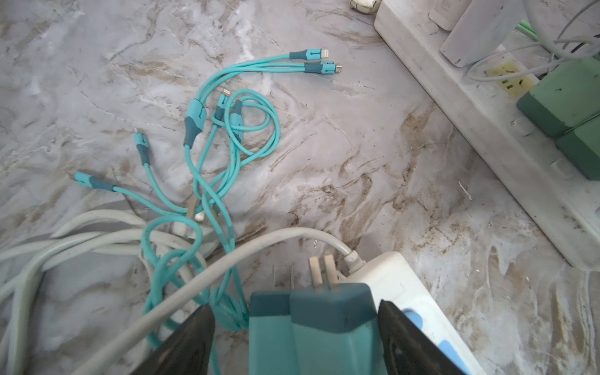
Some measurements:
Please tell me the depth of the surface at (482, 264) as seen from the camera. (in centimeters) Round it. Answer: Approximately 17 cm.
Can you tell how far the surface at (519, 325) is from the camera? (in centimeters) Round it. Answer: The surface at (519, 325) sits about 15 cm away.
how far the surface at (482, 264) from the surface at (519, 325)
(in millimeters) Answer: Around 43 mm, point to point.
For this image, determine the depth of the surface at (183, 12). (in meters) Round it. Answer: Its depth is about 0.24 m.
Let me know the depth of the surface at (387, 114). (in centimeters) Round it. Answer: It's 21 cm away.
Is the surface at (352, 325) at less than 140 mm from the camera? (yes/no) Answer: yes
